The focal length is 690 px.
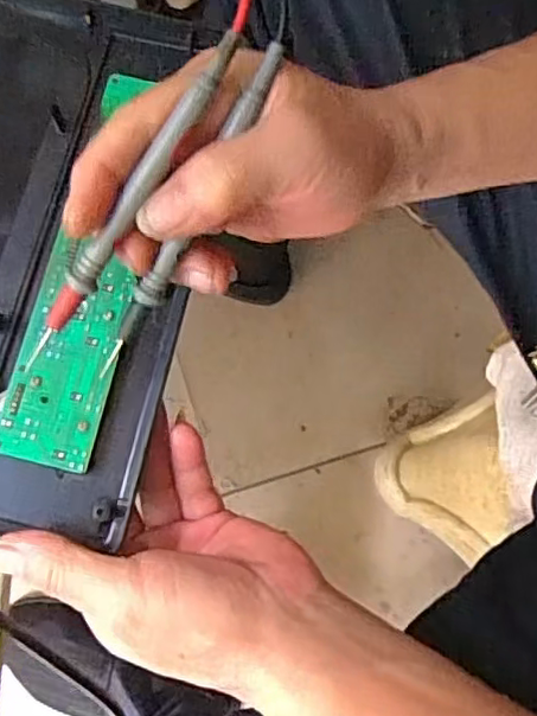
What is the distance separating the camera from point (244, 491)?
0.803m

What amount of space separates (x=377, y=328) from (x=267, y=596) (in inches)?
23.82

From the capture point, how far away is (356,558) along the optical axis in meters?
0.813

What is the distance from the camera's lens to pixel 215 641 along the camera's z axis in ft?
0.899

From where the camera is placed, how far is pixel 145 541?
338 mm

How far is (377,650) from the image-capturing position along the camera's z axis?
0.293 meters

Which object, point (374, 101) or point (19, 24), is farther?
point (19, 24)

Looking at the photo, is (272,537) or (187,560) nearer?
(187,560)

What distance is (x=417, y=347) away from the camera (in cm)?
87.0

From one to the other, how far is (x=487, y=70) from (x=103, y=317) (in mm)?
208

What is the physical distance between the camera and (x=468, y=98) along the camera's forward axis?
0.298 meters

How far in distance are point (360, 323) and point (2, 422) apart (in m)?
0.600

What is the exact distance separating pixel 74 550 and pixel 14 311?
0.405 ft

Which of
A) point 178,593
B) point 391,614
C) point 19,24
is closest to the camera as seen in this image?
point 178,593

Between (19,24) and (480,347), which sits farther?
(480,347)

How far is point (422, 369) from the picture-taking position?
0.863 meters

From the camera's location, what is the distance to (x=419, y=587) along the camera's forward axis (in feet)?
2.664

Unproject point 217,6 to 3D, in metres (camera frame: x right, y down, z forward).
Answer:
(-0.027, -0.189, 0.354)

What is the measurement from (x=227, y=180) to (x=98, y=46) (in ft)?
0.613

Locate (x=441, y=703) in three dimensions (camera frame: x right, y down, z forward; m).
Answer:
(0.065, 0.131, 0.283)

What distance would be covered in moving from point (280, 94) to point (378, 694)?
0.758 feet

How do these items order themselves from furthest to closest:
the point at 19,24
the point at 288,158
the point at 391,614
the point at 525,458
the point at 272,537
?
the point at 391,614 → the point at 525,458 → the point at 19,24 → the point at 272,537 → the point at 288,158

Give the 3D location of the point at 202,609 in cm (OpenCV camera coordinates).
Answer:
(-2.7, 9.8, 27.7)
